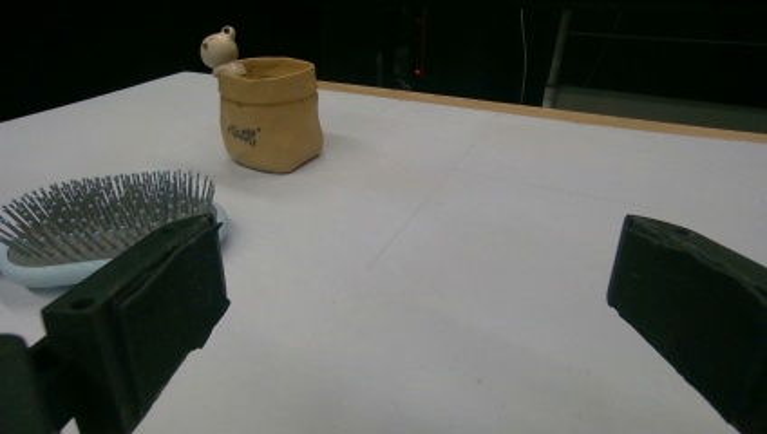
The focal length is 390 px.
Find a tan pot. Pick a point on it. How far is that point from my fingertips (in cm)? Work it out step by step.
Where the fingertips would meet: pixel (413, 239), depth ≈ 11.2 cm
Tan pot: pixel (270, 113), depth ≈ 29.4 cm
Ahead = object depth - fingertip depth = 29.4 - 11.2 = 18.2 cm
Right of the fingertips ≈ -9.3 cm
Down from the fingertips ≈ -8.4 cm
Distance = sqrt(ahead^2 + right^2 + down^2) = sqrt(18.2^2 + (-9.3)^2 + (-8.4)^2) = 22.1 cm
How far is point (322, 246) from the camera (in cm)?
24.3
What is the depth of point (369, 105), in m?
0.468
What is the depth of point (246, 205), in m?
0.285
